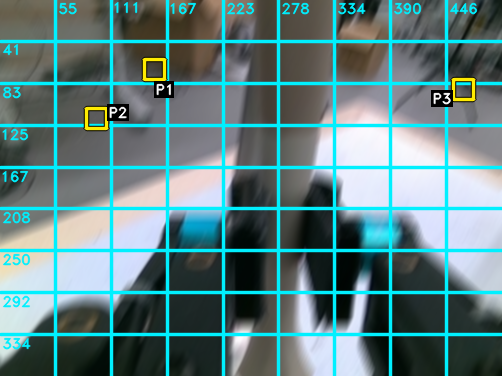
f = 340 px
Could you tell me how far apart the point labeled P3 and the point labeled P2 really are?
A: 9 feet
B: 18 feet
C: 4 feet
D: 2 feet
A
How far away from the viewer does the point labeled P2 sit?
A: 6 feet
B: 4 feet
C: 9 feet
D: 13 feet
A
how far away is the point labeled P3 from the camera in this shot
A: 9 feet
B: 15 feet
A
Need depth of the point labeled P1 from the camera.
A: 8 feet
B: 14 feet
A
